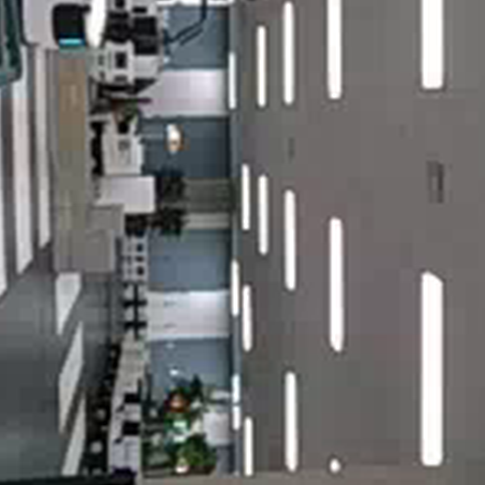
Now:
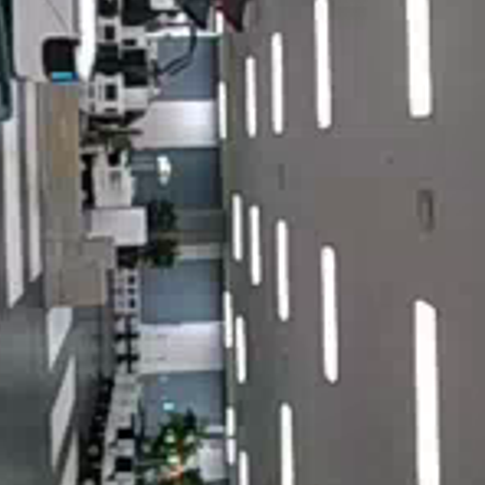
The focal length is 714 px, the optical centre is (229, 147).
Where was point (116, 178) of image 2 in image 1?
[125, 146]
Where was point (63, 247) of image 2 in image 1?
[72, 214]
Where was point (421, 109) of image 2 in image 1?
[433, 81]
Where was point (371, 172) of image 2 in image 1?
[382, 143]
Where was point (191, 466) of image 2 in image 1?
[197, 431]
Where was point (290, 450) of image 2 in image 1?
[294, 417]
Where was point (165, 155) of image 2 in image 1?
[174, 124]
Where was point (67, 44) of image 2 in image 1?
[77, 10]
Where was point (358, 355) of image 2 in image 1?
[365, 326]
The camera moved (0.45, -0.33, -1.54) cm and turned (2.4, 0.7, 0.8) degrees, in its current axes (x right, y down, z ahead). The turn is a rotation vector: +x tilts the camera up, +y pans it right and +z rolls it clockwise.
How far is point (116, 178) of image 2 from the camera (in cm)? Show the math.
Match in image 1: (125, 146)
Lens distortion: small
Corrected for the turn = (125, 146) rotated by (-2.4, -0.7, -0.8) degrees = (116, 177)
Disparity in y = 177 - 178 = -1 px, too small to triangulate
Depth ≈ 957.5 cm
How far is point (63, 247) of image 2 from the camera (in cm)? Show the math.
Match in image 1: (72, 214)
Lens distortion: small
Corrected for the turn = (72, 214) rotated by (-2.4, -0.7, -0.8) degrees = (63, 247)
Disparity in x = 63 - 63 = 0 px, too small to triangulate
Depth ≈ 709.3 cm
